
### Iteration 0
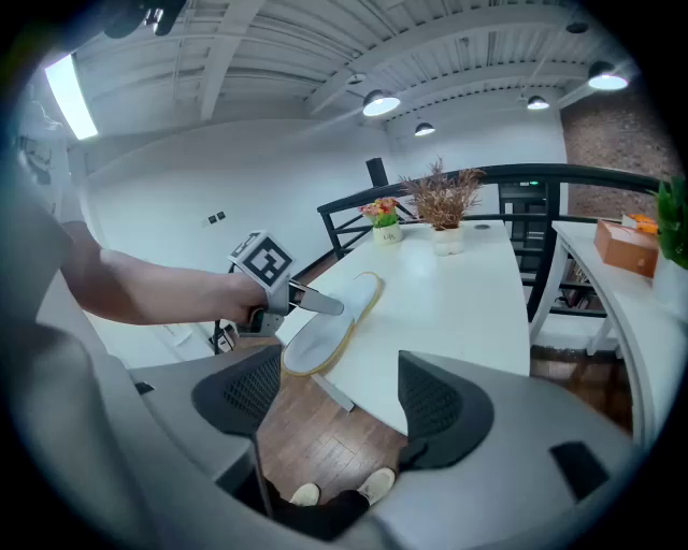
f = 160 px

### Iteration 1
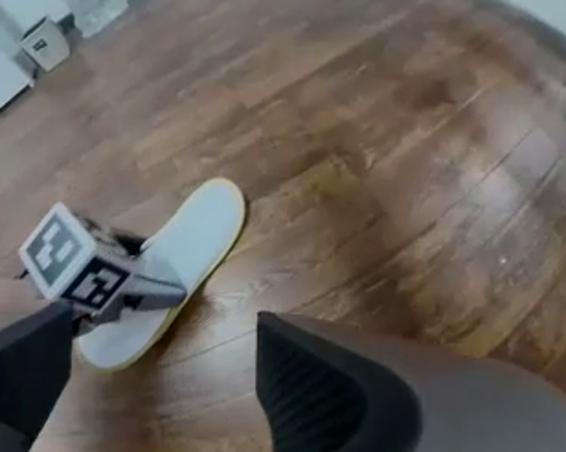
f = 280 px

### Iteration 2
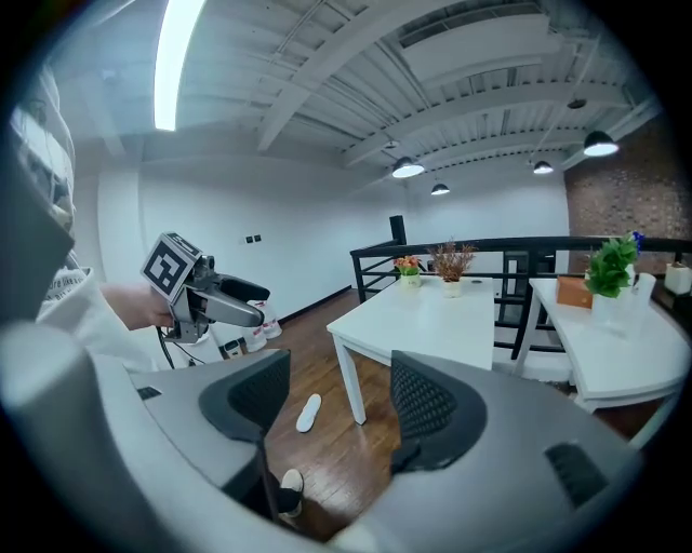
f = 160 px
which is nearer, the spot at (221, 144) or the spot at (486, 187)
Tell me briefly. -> The spot at (221, 144), I think.
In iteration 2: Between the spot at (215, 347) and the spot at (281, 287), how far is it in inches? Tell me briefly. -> Looks like 53.9 inches.
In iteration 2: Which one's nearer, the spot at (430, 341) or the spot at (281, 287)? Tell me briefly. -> Closer: the spot at (430, 341)
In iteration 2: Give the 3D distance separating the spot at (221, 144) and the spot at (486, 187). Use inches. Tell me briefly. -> It comes to 278.2 inches.
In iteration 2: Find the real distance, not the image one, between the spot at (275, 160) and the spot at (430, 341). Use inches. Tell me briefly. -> ~131.8 inches
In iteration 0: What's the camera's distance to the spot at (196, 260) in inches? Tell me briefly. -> Somewhere near 66.5 inches.
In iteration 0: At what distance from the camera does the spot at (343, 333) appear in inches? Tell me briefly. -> I'd say 12.8 inches.
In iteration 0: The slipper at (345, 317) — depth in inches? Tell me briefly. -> Maybe 14.3 inches.
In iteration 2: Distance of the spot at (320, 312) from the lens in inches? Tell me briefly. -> Depth: 115.2 inches.
